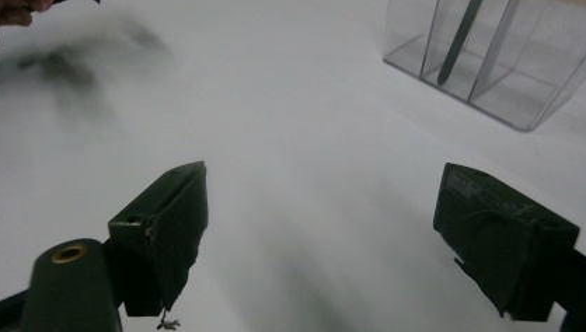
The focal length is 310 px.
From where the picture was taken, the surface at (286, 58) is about 11in away.
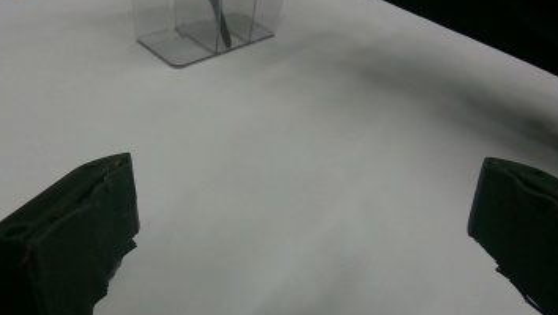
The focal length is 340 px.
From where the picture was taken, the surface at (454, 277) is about 7in away.
